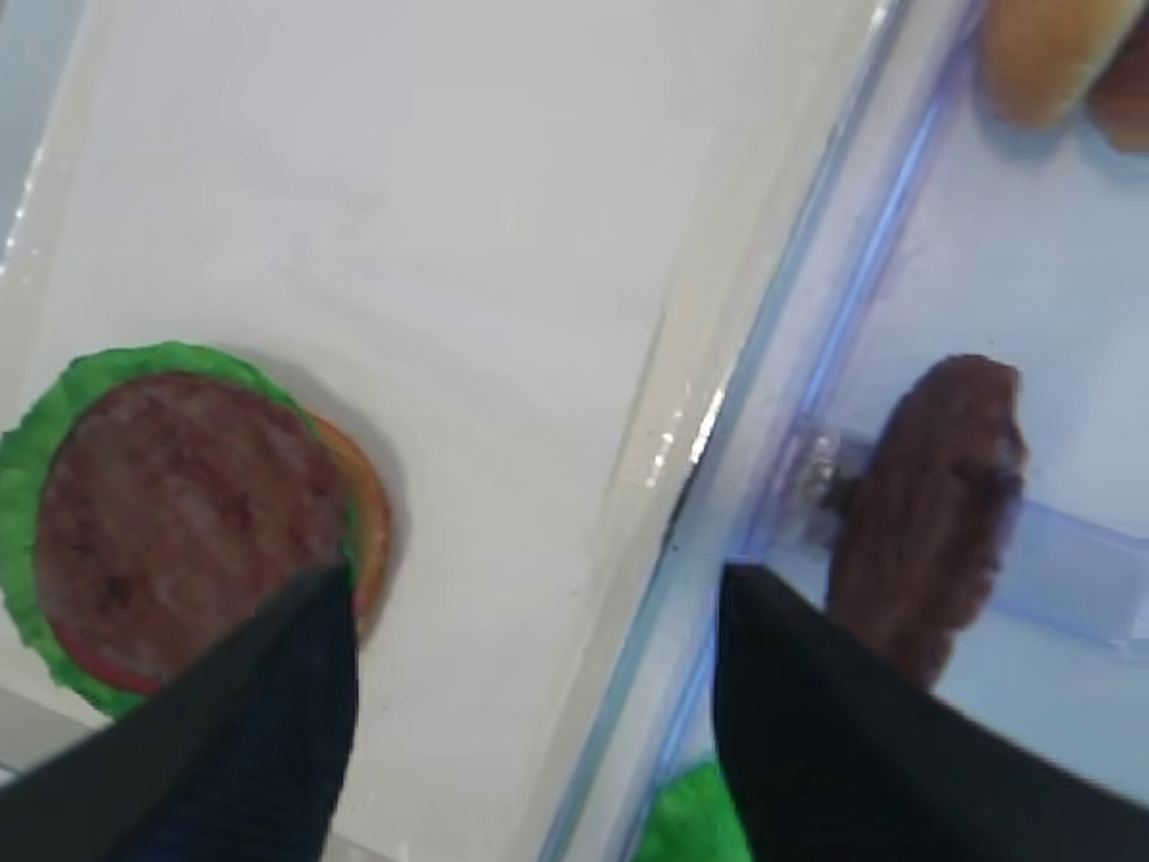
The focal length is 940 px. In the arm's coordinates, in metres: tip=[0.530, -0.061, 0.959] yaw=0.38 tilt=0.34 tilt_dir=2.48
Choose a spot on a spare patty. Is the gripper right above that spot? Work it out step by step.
Spare patty: pixel (928, 510)
Where the gripper would land: (629, 469)
Gap right in the image ~ 0.068 m
Gap up in the image ~ 0.004 m
Image right, in the arm's axes = (cos(yaw), sin(yaw)) = (cos(0.38), sin(0.38)) = (0.929, 0.371)
Image up, in the arm's axes = (-sin(yaw), cos(yaw)) = (-0.371, 0.929)
Move = gap right * image right + gap up * image up = 0.068 * (0.929, 0.371) + 0.004 * (-0.371, 0.929) = (0.062, 0.029) m
Goal = tip + move = (0.530, -0.061) + (0.062, 0.029) = (0.592, -0.032) m
Length of the move = sqrt(0.062**2 + 0.029**2) = 0.068 m
Lined up (within 0.02 m)? 0.068 >= 0.02, so no
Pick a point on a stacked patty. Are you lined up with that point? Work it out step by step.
Stacked patty: pixel (187, 510)
Where the gripper would land: (629, 469)
Gap right in the image ~ -0.124 m
Gap up in the image ~ -0.011 m
Image right, in the arm's axes = (cos(yaw), sin(yaw)) = (cos(0.38), sin(0.38)) = (0.929, 0.371)
Image up, in the arm's axes = (-sin(yaw), cos(yaw)) = (-0.371, 0.929)
Move = gap right * image right + gap up * image up = -0.124 * (0.929, 0.371) + (-0.011) * (-0.371, 0.929) = (-0.111, -0.056) m
Goal = tip + move = (0.530, -0.061) + (-0.111, -0.056) = (0.419, -0.117) m
Length of the move = sqrt((-0.111)**2 + (-0.056)**2) = 0.124 m
Lined up (within 0.02 m)? 0.124 >= 0.02, so no
